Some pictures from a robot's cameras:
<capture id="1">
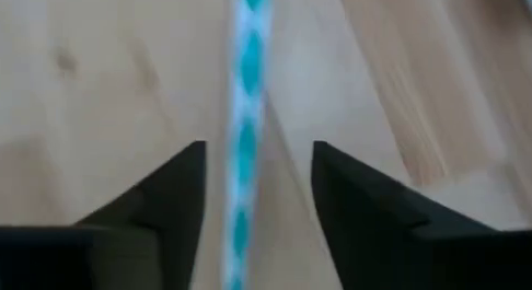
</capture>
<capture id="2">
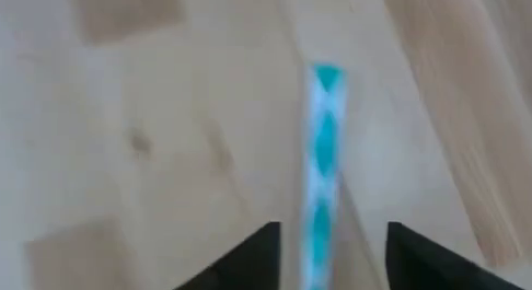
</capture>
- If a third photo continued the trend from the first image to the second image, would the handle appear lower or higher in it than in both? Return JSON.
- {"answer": "lower"}
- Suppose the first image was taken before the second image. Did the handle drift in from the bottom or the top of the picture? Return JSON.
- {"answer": "the top"}
